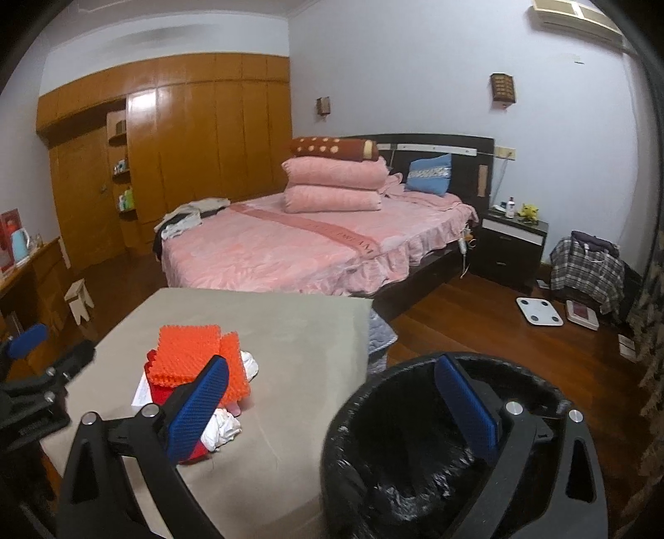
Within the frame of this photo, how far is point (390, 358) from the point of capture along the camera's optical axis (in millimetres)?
1051

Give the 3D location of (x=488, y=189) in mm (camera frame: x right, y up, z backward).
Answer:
(1231, 742, -1637)

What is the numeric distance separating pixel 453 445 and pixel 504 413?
0.371m

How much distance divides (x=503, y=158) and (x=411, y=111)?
98.0 centimetres

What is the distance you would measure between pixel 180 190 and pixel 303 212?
7.114 ft

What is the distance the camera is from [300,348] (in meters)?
0.421

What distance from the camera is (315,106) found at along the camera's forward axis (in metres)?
2.802

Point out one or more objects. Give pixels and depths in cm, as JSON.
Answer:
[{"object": "black bag", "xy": [415, 448], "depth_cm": 33.0}]

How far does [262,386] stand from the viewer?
346 mm

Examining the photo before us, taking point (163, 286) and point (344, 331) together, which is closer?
point (344, 331)

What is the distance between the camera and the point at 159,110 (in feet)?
6.494

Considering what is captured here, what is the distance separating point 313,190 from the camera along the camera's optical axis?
144.6 centimetres

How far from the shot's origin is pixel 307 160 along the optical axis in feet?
4.526

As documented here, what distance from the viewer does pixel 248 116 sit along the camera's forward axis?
2.801 m

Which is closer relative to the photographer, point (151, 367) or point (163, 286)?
point (151, 367)

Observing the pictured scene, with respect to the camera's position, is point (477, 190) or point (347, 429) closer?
point (347, 429)

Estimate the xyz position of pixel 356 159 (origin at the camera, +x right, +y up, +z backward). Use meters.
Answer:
(0.142, 0.724, -1.355)

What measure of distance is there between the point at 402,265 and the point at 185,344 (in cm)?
101.9
